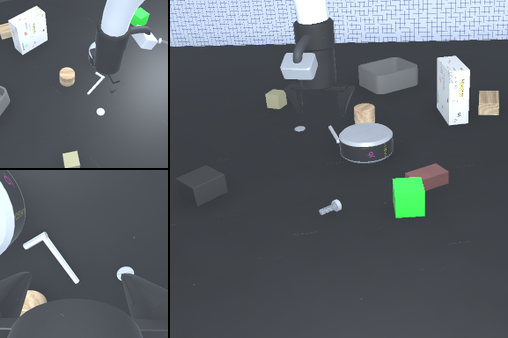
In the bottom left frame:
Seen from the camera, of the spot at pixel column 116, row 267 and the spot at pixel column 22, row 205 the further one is the spot at pixel column 116, row 267.
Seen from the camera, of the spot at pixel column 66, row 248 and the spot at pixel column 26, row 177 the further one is the spot at pixel column 66, row 248.
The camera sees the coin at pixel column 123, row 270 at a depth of 0.167 m.
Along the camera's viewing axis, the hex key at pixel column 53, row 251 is 0.147 m out.
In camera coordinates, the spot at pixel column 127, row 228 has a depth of 0.146 m.
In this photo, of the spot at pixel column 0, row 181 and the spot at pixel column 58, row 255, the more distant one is the spot at pixel column 58, row 255.
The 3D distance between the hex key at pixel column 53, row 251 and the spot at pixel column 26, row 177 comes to 0.068 m.
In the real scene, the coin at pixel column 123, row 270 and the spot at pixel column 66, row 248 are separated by 0.068 m, point to point.
